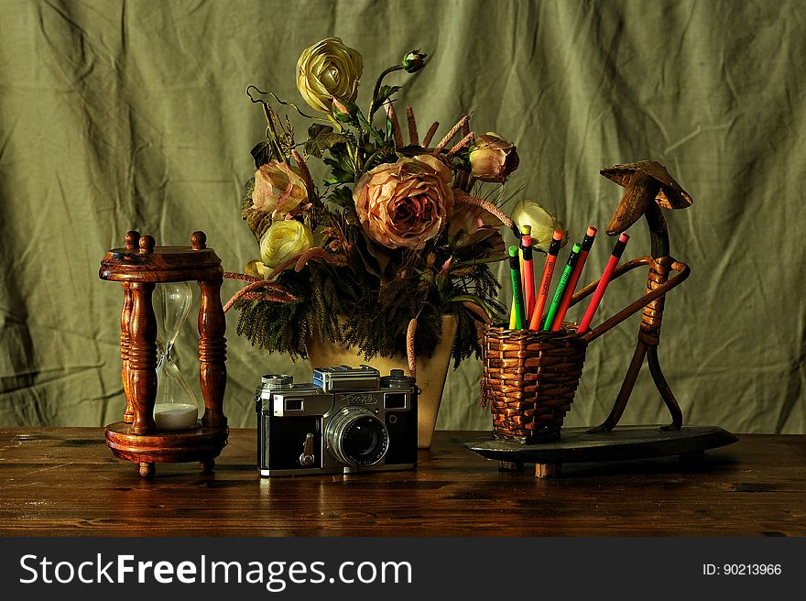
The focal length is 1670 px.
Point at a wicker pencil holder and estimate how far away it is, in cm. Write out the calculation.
Pixel: (530, 381)
Edge pixels: (518, 442), (540, 332)
Span in the image = sqrt((540 - 518)^2 + (442 - 332)^2) = 112 px
Actual span: about 10.4 cm
Depth = focal length * actual span / span in the image = 1670 * 10.4 / 112 = 155.1 cm
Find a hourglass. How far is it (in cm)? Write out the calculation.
Pixel: (153, 359)
Edge pixels: (164, 247), (171, 462)
Span in the image = sqrt((171 - 164)^2 + (462 - 247)^2) = 215 px
Actual span: about 19.8 cm
Depth = focal length * actual span / span in the image = 1670 * 19.8 / 215 = 153.8 cm
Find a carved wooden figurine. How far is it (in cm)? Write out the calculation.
Pixel: (628, 212)
Edge pixels: (648, 160), (663, 428)
Span in the image = sqrt((663 - 648)^2 + (428 - 160)^2) = 268 px
Actual span: about 25.8 cm
Depth = focal length * actual span / span in the image = 1670 * 25.8 / 268 = 160.8 cm
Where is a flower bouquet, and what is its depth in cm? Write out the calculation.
Pixel: (372, 222)
Edge pixels: (331, 38), (413, 370)
Span in the image = sqrt((413 - 331)^2 + (370 - 38)^2) = 342 px
Actual span: about 34.0 cm
Depth = focal length * actual span / span in the image = 1670 * 34.0 / 342 = 166.0 cm
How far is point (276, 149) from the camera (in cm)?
172.4
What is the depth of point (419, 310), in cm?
164.3
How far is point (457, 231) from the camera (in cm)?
166.4
